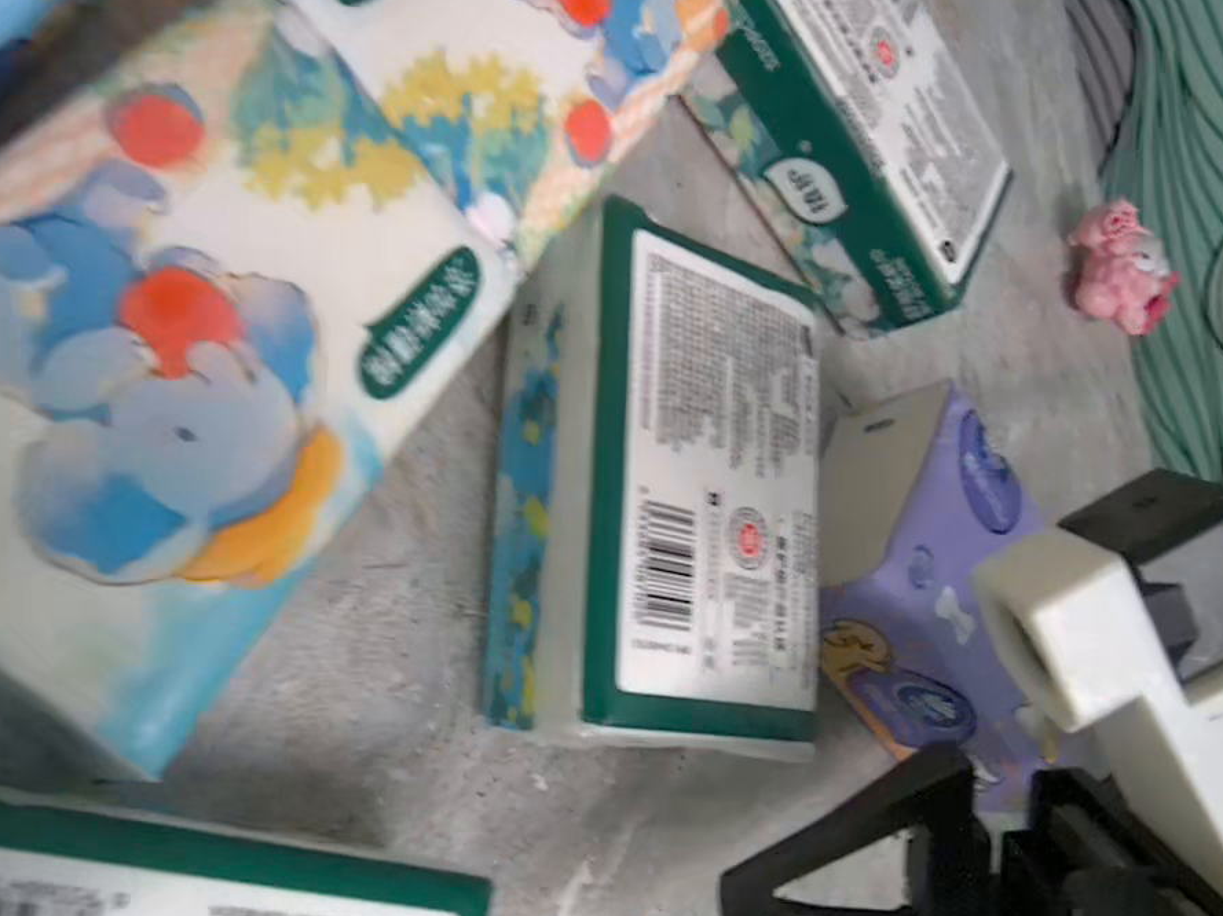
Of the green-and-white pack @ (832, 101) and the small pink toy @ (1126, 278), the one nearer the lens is the green-and-white pack.
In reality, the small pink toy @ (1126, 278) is 5.8 cm wide.
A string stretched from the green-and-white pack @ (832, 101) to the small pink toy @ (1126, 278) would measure 29.4 cm.
